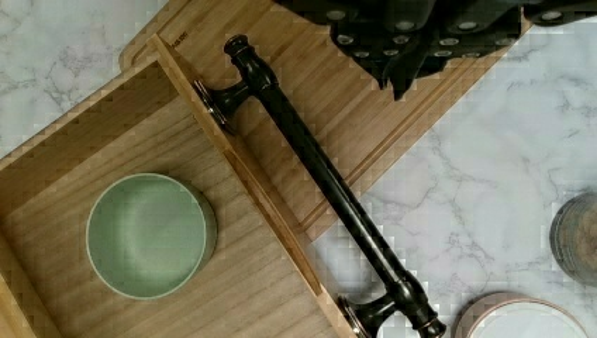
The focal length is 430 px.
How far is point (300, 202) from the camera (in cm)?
44.8
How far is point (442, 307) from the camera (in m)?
0.447
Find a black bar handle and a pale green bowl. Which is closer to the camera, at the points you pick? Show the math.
Black bar handle: pixel (317, 175), depth ≈ 37.7 cm
Pale green bowl: pixel (148, 235), depth ≈ 43.9 cm
Comparison: 37.7 < 43.9
Closer to the camera: black bar handle
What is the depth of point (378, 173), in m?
0.453
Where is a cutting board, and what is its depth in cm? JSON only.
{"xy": [338, 78], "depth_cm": 45.8}
